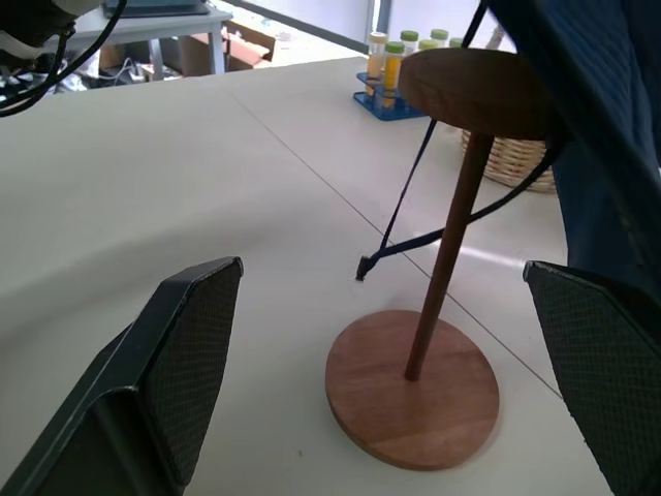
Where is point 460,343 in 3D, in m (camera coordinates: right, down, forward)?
(0.114, 0.080, 0.344)

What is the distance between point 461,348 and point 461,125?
0.742 feet

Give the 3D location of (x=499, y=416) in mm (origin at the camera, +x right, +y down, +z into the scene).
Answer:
(133, 129, 309)

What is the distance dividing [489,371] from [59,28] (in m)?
0.421

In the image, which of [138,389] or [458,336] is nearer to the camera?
[138,389]

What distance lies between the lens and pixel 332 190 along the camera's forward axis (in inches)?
21.35

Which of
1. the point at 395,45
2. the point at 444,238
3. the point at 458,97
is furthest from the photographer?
the point at 395,45

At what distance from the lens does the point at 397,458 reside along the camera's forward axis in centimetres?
27.1

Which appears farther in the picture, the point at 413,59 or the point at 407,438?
the point at 407,438

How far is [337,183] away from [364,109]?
27.0 cm

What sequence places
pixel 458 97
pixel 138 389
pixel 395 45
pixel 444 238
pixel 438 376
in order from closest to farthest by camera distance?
pixel 138 389 < pixel 458 97 < pixel 444 238 < pixel 438 376 < pixel 395 45

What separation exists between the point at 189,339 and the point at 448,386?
28.8cm

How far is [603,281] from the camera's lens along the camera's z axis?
77 mm

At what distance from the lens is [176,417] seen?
65 mm

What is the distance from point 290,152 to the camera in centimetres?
61.7

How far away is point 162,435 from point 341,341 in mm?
286

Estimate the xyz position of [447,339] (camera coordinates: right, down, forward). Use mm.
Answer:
(104, 77, 346)

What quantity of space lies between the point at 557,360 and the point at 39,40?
1.246 feet

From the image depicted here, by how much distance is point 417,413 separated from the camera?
0.976 feet

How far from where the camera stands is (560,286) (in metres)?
0.088

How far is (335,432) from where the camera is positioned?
28.9 centimetres

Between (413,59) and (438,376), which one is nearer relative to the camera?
(413,59)

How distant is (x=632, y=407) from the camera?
66 mm
